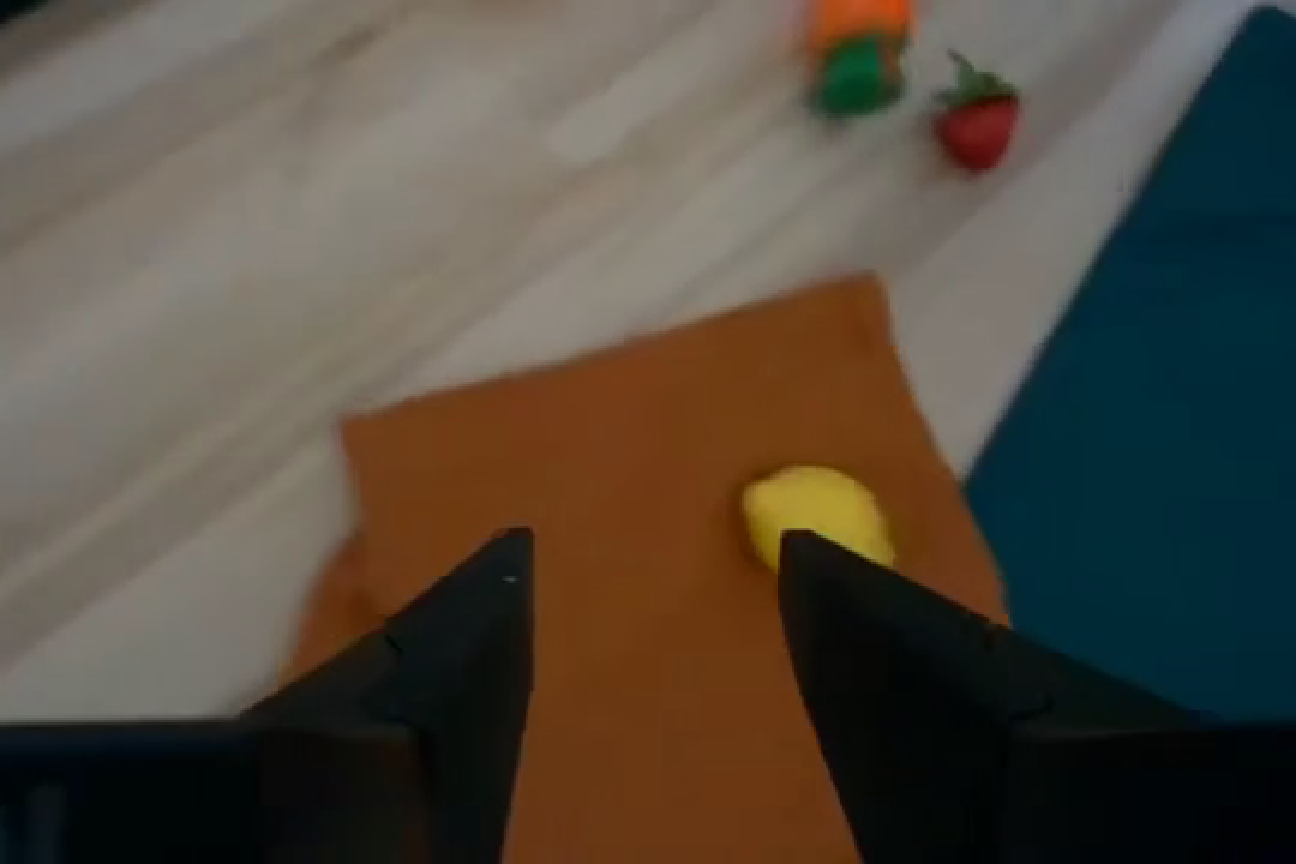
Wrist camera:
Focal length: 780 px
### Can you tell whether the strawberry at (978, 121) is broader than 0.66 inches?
yes

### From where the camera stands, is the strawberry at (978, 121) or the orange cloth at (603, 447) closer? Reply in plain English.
Of the strawberry at (978, 121) and the orange cloth at (603, 447), the one in front from the camera's view is the orange cloth.

